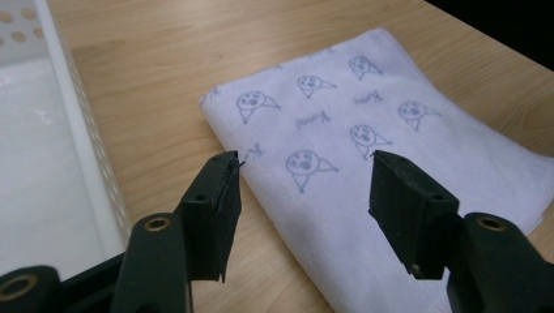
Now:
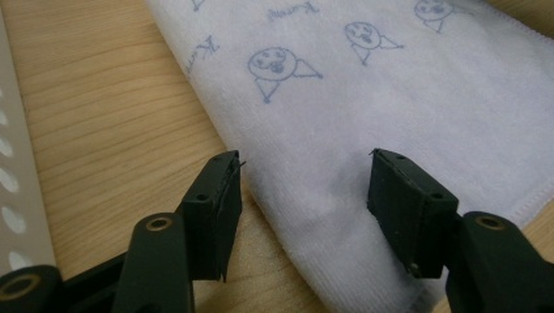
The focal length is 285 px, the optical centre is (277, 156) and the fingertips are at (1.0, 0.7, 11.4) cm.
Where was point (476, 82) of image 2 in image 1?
[444, 171]
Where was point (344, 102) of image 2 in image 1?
[354, 187]
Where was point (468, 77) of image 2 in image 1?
[438, 167]
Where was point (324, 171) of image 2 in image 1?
[343, 240]
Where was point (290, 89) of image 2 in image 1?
[317, 180]
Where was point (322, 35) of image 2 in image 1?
[334, 138]
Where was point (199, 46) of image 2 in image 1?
[249, 150]
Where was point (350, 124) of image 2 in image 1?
[359, 203]
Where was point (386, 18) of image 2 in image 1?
[378, 120]
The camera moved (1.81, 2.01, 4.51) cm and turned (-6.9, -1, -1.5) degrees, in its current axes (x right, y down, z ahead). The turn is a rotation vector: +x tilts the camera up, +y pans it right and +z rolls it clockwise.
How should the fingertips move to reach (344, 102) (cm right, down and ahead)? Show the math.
Same point in image 1: (354, 187)
Lens distortion: small
With the camera's turn undone = (354, 187) rotated by (6.9, 1, 1.5) degrees = (358, 155)
Disparity in y = 155 − 102 = 53 px
Pixels from centre = 155 − 156 = -1 px
Depth = (focal length × move down − pixels from centre × move ahead) / disparity = (285 × 2.01 − (-1) × 4.51) / 53 = (572.85 − (-4.51)) / 53 = 577.36 / 53 = 10.9 cm
Right of the camera = (x − centre x) × depth / focal length = (344 − 277) × 10.9 / 285 = 2.6 cm
Down from the camera = (y − centre y) × depth / focal length = (102 − 156) × 10.9 / 285 = -2.1 cm
From the fingertips = (right, down, depth) − fingertips = (2.6, -2.1, 10.9) − (1.0, 0.7, 11.4) = (1.6, -2.8, -0.5) cm
Between the fingers? no
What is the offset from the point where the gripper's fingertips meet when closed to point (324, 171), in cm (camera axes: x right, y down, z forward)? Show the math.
Same point in image 1: (343, 240)
Lens distortion: small
With the camera's turn undone = (343, 240) rotated by (6.9, 1, 1.5) degrees = (345, 206)
Disparity in y = 206 − 171 = 35 px
Pixels from centre = 206 − 156 = 50 px
Depth = (focal length × move down − pixels from centre × move ahead) / disparity = (285 × 2.01 − 50 × 4.51) / 35 = (572.85 − 225.5) / 35 = 347.35 / 35 = 9.9 cm
Right of the camera = (x − centre x) × depth / focal length = (324 − 277) × 9.9 / 285 = 1.6 cm
Down from the camera = (y − centre y) × depth / focal length = (171 − 156) × 9.9 / 285 = 0.5 cm
From the fingertips = (right, down, depth) − fingertips = (1.6, 0.5, 9.9) − (1.0, 0.7, 11.4) = (0.6, -0.2, -1.5) cm
Between the fingers? yes
